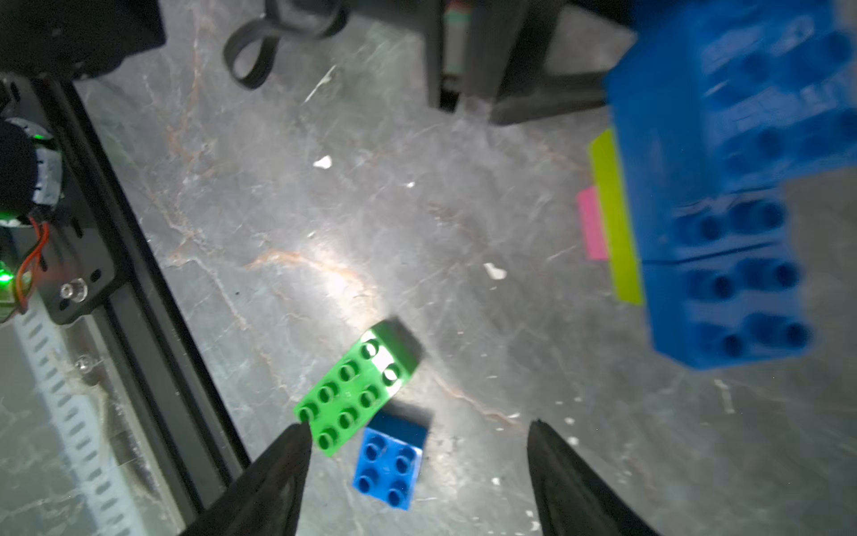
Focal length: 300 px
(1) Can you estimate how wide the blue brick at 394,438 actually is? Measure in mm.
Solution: Approximately 31 millimetres
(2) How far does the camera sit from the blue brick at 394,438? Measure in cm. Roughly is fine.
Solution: Approximately 15 centimetres
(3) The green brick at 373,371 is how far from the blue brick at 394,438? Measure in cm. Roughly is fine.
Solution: Approximately 3 centimetres
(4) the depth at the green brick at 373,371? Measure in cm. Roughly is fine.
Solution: Approximately 15 centimetres
